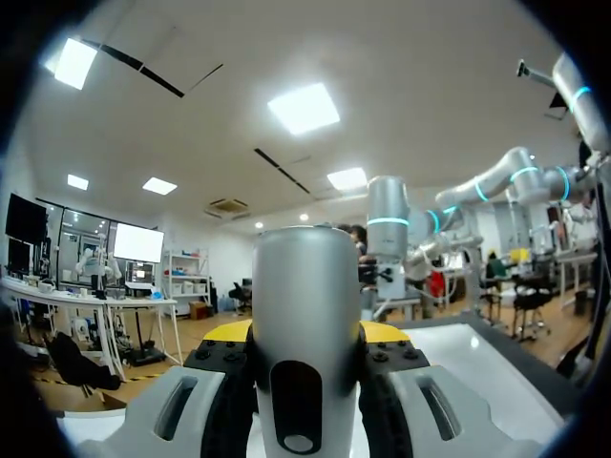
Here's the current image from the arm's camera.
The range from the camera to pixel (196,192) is 346.5 centimetres.
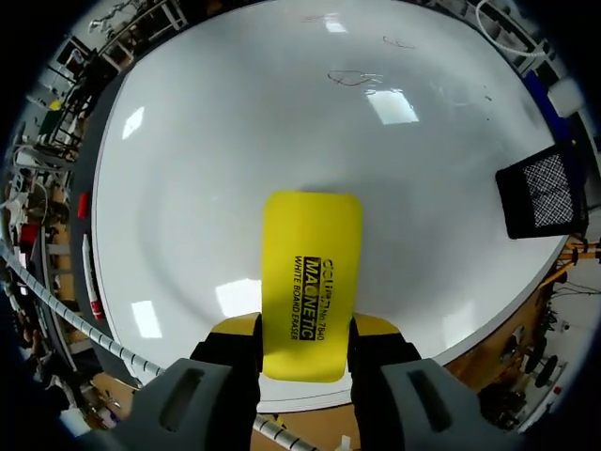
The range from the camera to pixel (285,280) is 8.8 centimetres.
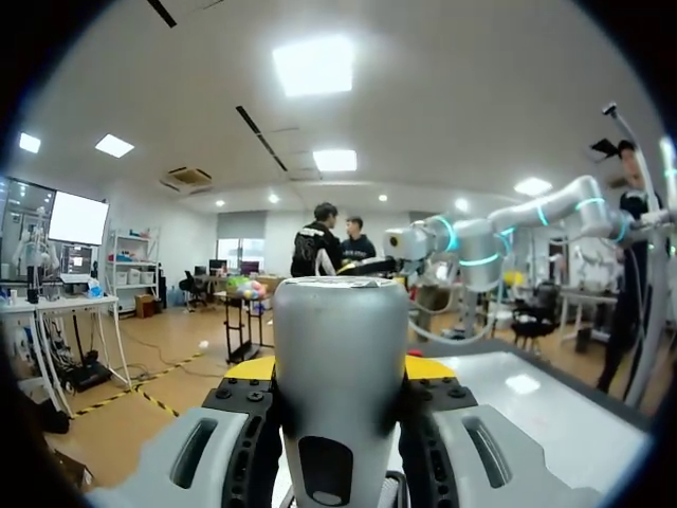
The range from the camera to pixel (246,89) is 151.4 centimetres.
